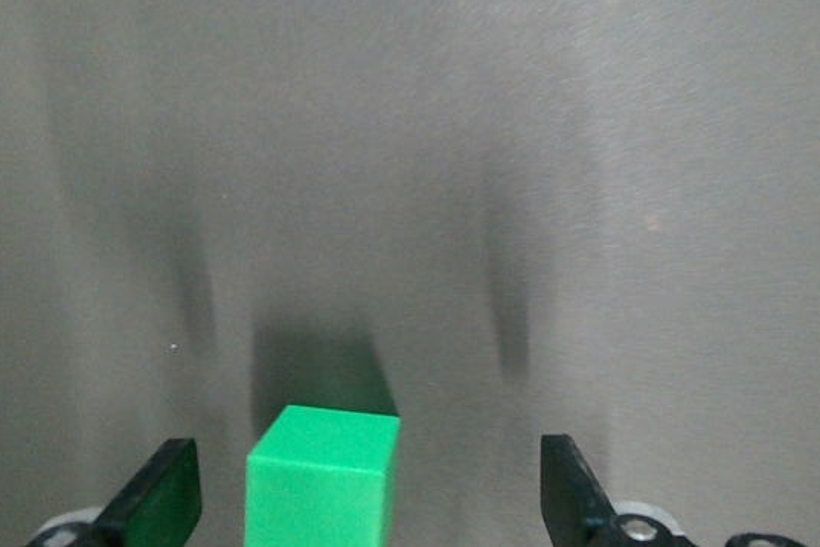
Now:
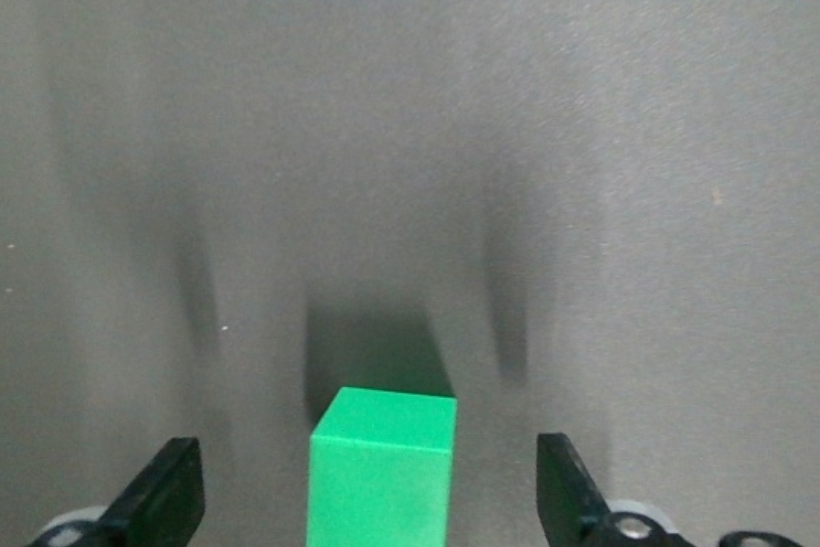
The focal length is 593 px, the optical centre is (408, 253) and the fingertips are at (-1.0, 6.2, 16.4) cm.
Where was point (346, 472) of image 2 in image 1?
[283, 493]
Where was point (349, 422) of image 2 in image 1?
[287, 443]
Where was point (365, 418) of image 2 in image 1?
[303, 438]
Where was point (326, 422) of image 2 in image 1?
[265, 442]
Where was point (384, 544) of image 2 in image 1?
out of view
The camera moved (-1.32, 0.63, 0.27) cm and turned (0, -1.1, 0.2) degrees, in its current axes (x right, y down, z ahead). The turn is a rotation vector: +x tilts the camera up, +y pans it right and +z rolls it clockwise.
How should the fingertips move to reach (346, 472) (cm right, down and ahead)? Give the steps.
Match in image 1: (283, 493)
Lens distortion: small
Corrected for the turn = (283, 493) rotated by (0, 1.1, -0.2) degrees = (296, 492)
Shift in x = 296 - 346 = -50 px
Pixels from centre = 296 - 408 = -112 px
Depth = (focal length · move right - pixels from centre · move ahead) / shift = (593 · (-1.32) - (-112) · 0.27) / (-50) = (-782.76 - (-30.24)) / (-50) = -752.52 / (-50) = 15.1 cm
Right of the camera = (x - centre x) · depth / focal length = (346 - 408) · 15.1 / 593 = -1.6 cm
Down from the camera = (y - centre y) · depth / focal length = (472 - 253) · 15.1 / 593 = 5.6 cm
Offset = (right, down, depth) - fingertips = (-1.6, 5.6, 15.1) - (-1.0, 6.2, 16.4) = (-0.6, -0.6, -1.3) cm
If I closed now, would that point be between the fingertips? yes
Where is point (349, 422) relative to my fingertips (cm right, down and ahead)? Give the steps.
Match in image 1: (287, 443)
Lens distortion: small
Corrected for the turn = (287, 443) rotated by (0, 1.1, -0.2) degrees = (299, 443)
Shift in x = 299 - 349 = -50 px
Pixels from centre = 299 - 408 = -109 px
Depth = (focal length · move right - pixels from centre · move ahead) / shift = (593 · (-1.32) - (-109) · 0.27) / (-50) = (-782.76 - (-29.43)) / (-50) = -753.33 / (-50) = 15.1 cm
Right of the camera = (x - centre x) · depth / focal length = (349 - 408) · 15.1 / 593 = -1.5 cm
Down from the camera = (y - centre y) · depth / focal length = (422 - 253) · 15.1 / 593 = 4.3 cm
Offset = (right, down, depth) - fingertips = (-1.5, 4.3, 15.1) - (-1.0, 6.2, 16.4) = (-0.5, -1.9, -1.3) cm
If I closed now, would that point be between the fingertips? no
